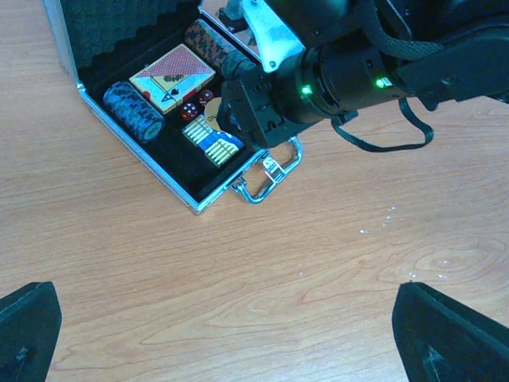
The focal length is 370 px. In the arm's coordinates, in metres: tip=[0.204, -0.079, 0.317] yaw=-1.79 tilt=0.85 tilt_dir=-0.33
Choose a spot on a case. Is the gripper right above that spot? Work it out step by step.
Case: pixel (122, 4)
Going straight down, the gripper lands at: (188, 325)
Error right in the image ≈ -0.086 m
Error up in the image ≈ 0.309 m
Image right, in the arm's axes = (cos(yaw), sin(yaw)) = (cos(-1.79), sin(-1.79)) = (-0.217, -0.976)
Image up, in the arm's axes = (-sin(yaw), cos(yaw)) = (0.976, -0.217)
Move = error right · image right + error up · image up = -0.086 · (-0.217, -0.976) + 0.309 · (0.976, -0.217) = (0.320, 0.017) m
Target = tip + move = (0.204, -0.079) + (0.320, 0.017) = (0.524, -0.062) m
Distance to move = √(0.320² + 0.017²) = 0.320 m
Lined up (within 0.02 m)? 0.320 ≥ 0.02, so no
